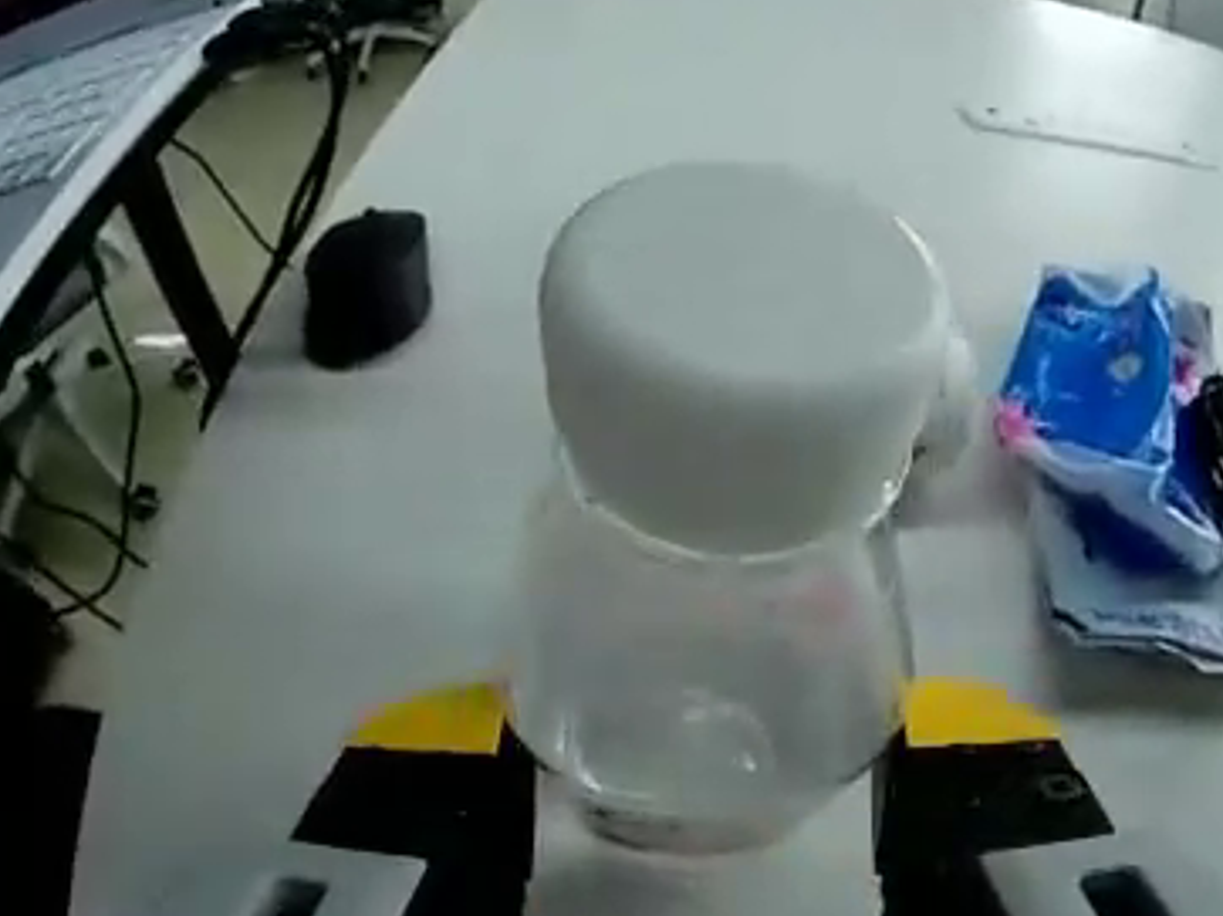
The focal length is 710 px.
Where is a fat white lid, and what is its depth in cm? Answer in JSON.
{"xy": [744, 326], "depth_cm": 5.2}
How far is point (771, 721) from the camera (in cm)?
7.7
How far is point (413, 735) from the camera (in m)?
0.08
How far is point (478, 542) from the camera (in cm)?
22.7
